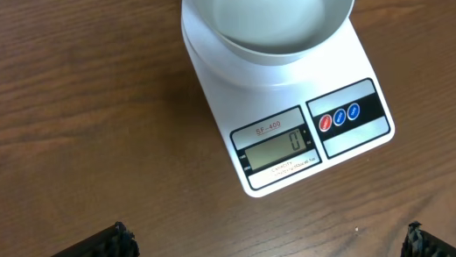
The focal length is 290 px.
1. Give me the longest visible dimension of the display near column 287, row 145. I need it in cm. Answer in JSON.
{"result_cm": 5.0}
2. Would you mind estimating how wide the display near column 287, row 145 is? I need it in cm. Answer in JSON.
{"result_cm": 1.9}
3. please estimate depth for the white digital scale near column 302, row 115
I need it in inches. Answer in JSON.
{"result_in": 10.0}
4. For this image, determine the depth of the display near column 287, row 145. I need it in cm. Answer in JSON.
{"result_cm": 25.0}
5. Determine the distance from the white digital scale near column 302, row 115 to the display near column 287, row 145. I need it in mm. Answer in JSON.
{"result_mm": 30}
